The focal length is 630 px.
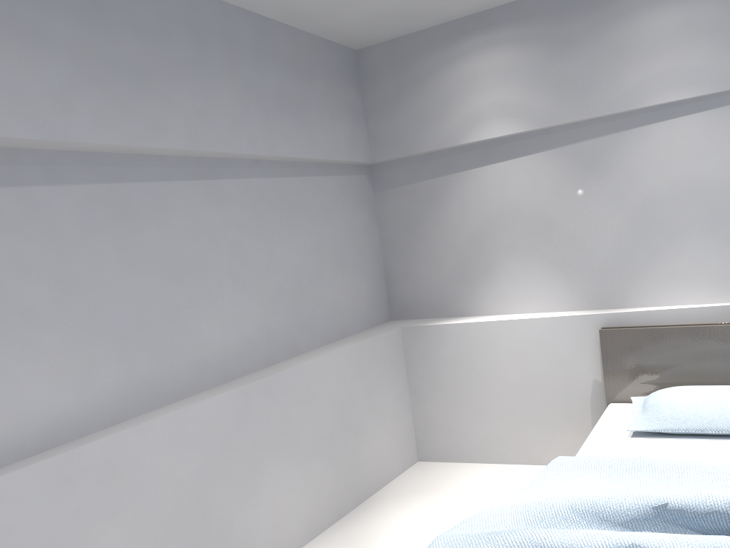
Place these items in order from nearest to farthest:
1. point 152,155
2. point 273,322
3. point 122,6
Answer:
point 122,6 < point 152,155 < point 273,322

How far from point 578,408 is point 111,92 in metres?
2.96

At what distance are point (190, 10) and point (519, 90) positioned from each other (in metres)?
1.90

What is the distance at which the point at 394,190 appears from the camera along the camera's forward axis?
433cm

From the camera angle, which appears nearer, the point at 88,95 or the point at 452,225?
the point at 88,95

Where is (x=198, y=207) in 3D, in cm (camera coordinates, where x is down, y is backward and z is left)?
(-31, -301, 79)

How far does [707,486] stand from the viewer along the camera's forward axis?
227 centimetres

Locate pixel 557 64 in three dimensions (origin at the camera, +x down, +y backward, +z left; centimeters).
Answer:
(-119, -360, -110)

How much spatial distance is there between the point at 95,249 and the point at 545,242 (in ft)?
8.33

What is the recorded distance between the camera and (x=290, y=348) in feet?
11.5

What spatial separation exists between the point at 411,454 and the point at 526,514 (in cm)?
199

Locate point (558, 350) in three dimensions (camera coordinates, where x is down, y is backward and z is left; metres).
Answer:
(0.45, -3.71, -1.13)

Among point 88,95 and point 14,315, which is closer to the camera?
point 14,315

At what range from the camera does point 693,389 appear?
2995 millimetres

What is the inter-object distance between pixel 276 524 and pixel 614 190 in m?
2.56

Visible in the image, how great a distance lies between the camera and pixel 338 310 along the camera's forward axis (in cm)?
393

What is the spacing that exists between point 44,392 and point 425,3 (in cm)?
274

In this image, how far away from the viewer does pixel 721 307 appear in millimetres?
3327

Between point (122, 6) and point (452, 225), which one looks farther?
point (452, 225)

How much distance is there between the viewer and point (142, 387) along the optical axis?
2.66 m

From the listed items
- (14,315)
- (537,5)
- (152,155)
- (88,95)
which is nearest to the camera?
(14,315)

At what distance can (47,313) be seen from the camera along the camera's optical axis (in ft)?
7.67

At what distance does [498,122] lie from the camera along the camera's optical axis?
3810 mm
